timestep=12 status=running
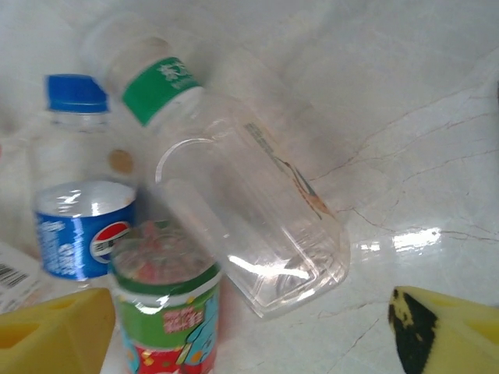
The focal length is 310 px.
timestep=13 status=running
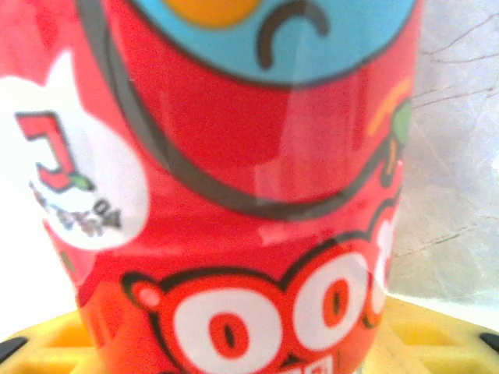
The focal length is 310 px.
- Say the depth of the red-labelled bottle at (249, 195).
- Roughly 5.0 centimeters.
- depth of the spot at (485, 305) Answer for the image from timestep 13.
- Roughly 8.7 centimeters.
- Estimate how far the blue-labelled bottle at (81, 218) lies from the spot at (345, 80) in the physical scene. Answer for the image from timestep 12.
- Roughly 16.0 centimeters.
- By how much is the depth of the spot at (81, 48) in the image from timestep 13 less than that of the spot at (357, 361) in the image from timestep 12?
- 16.7 centimeters.
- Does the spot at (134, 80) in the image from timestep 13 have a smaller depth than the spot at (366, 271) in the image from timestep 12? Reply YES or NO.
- YES.
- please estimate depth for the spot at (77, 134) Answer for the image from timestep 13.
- Roughly 4.6 centimeters.
